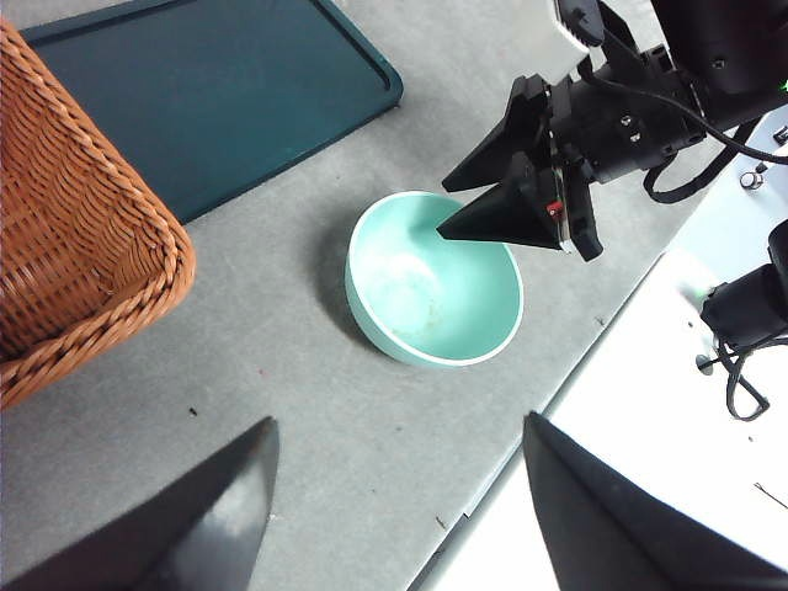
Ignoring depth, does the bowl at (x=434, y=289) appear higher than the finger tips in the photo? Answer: Yep.
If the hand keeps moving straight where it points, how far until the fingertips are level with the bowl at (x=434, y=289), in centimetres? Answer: Roughly 28 centimetres ahead of the tips.
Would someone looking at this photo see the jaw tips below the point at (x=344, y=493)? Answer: Nope.
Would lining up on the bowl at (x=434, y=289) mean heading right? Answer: yep
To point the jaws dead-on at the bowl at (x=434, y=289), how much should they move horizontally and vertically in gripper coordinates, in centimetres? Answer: Go 2 centimetres right and 7 centimetres down.
